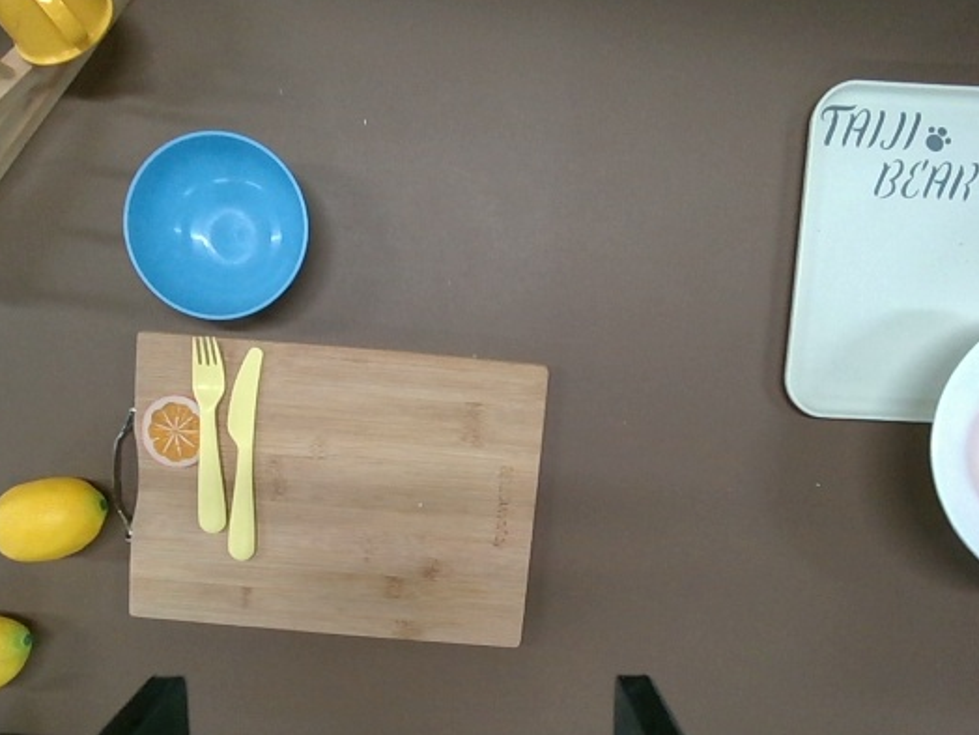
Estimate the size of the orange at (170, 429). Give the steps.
Physical span ~ 5.8 cm
Edges: (170, 395), (170, 466)
Span in the image = 466 - 395 = 71 px
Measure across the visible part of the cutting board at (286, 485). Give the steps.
Physical span ~ 32.3 cm
Edges: (139, 473), (533, 506)
Span in the image = sqrt((533 - 139)**2 + (506 - 473)**2) = 395 px
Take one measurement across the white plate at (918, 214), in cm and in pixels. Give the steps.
Physical span ~ 26.8 cm
Edges: (908, 419), (925, 85)
Span in the image = sqrt((925 - 908)**2 + (419 - 85)**2) = 334 px
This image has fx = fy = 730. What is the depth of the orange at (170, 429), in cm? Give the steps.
Distance = focal length * physical span / span in the image = 730 * 5.8 / 71 = 59.6 cm
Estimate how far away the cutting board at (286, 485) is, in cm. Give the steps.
Distance = focal length * physical span / span in the image = 730 * 32.3 / 395 = 59.7 cm
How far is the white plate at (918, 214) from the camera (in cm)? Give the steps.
Distance = focal length * physical span / span in the image = 730 * 26.8 / 334 = 58.6 cm
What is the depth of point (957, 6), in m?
0.565
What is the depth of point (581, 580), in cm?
61.7
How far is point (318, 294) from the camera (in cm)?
58.7
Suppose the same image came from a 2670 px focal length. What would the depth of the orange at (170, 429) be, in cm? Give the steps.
Distance = focal length * physical span / span in the image = 2670 * 5.8 / 71 = 218.1 cm
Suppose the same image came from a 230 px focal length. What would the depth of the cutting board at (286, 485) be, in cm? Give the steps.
Distance = focal length * physical span / span in the image = 230 * 32.3 / 395 = 18.8 cm
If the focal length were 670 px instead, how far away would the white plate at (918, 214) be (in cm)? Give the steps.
Distance = focal length * physical span / span in the image = 670 * 26.8 / 334 = 53.8 cm
